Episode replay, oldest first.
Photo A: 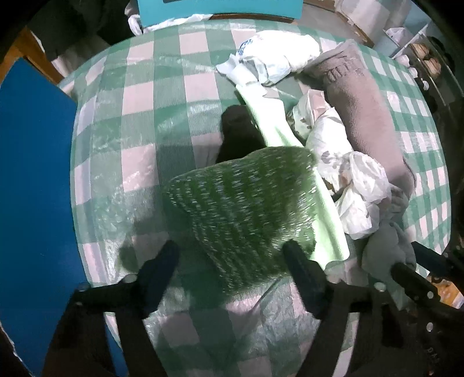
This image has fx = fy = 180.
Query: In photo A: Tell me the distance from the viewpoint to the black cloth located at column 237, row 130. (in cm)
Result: 11.6
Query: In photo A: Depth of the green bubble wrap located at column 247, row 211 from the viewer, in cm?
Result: 8.6
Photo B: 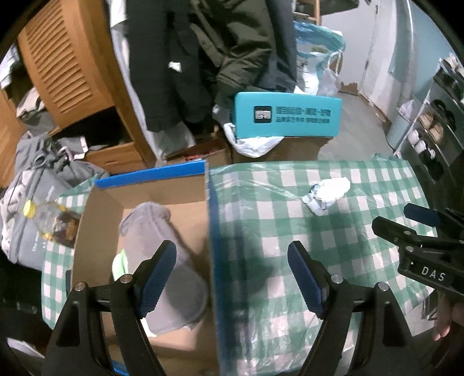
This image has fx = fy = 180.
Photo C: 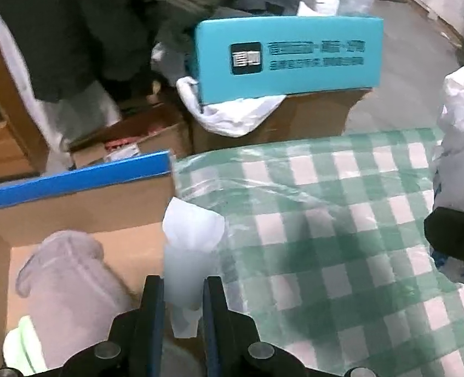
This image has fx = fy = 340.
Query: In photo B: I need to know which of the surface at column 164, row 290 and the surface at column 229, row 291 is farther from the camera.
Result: surface at column 229, row 291
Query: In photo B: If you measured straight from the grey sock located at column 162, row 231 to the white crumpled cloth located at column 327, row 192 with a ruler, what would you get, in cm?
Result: 29.7
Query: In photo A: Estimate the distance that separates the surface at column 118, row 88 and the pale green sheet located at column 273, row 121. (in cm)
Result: 15.2
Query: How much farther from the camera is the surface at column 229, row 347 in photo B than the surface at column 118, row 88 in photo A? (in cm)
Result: 7.4
